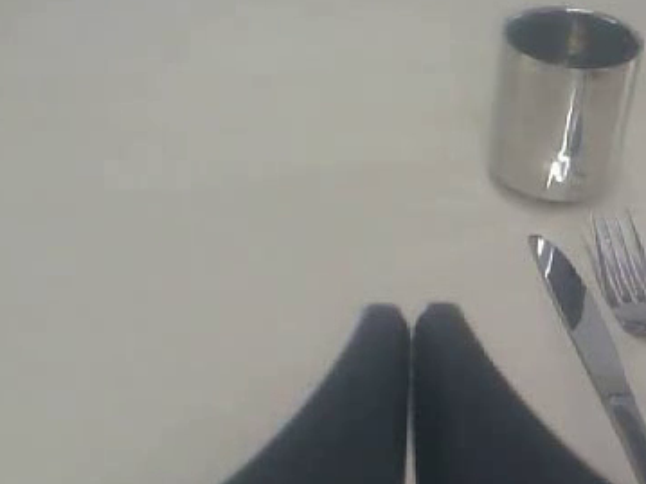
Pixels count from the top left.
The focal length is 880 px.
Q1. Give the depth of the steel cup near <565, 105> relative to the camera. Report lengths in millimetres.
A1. About 412 millimetres

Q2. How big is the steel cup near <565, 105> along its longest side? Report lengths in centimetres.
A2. About 10.0 centimetres

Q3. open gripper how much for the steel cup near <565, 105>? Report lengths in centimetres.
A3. About 6.6 centimetres

